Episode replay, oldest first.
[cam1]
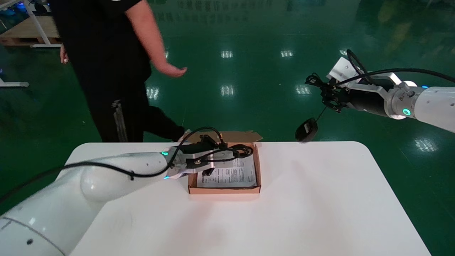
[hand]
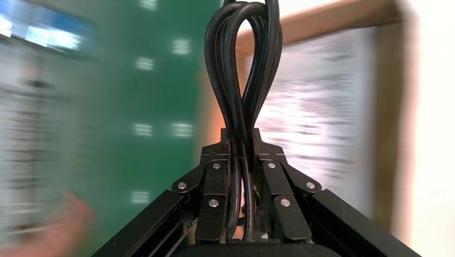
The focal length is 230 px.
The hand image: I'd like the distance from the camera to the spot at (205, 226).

82 millimeters

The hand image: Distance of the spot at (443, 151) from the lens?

177 millimeters

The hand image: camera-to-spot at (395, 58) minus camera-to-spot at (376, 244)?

121 millimeters

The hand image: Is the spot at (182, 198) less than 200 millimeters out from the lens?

yes

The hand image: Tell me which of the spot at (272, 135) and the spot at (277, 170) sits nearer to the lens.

the spot at (277, 170)

